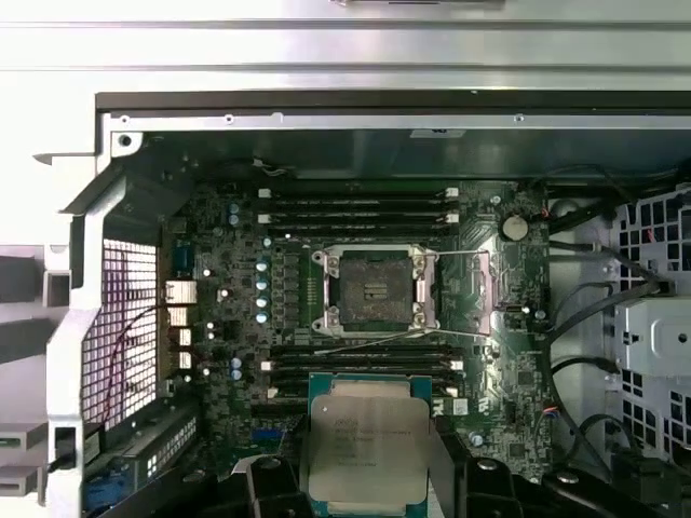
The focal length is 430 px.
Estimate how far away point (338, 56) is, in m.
0.202
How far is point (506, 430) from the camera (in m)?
0.347
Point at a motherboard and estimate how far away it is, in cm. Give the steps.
Position in the image: (408, 277)
Edge pixels: (170, 323), (546, 330)
Span in the image = sqrt((546 - 170)^2 + (330 - 323)^2) = 376 px
Actual span ≈ 29.5 cm
Distance from the camera = focal length * actual span / span in the image = 430 * 29.5 / 376 = 33.7 cm
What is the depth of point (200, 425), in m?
0.344
